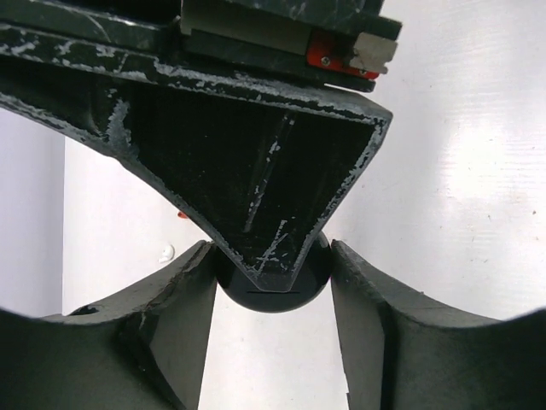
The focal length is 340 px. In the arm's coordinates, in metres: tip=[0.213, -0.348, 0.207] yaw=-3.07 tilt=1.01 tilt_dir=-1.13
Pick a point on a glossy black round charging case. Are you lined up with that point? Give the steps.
Glossy black round charging case: at (273, 299)
Where the gripper would land if lowered vertically: (377, 233)
Offset right in the image ≈ 0.005 m, ignoring height (the point only appears left of the landing spot because of the viewpoint)
Offset up in the image ≈ -0.020 m
Image right, in the arm's axes = (cos(yaw), sin(yaw)) = (cos(-3.07), sin(-3.07)) = (-0.997, -0.072)
Image up, in the arm's axes = (-sin(yaw), cos(yaw)) = (0.072, -0.997)
Move = offset right × image right + offset up × image up = 0.005 × (-0.997, -0.072) + (-0.020) × (0.072, -0.997) = (-0.006, 0.020) m
Target = tip + move = (0.213, -0.348) + (-0.006, 0.020) = (0.207, -0.328) m
Length of the move = √((-0.006)² + 0.020²) = 0.021 m
Lined up (within 0.02 m)? 0.021 ≥ 0.02, so no
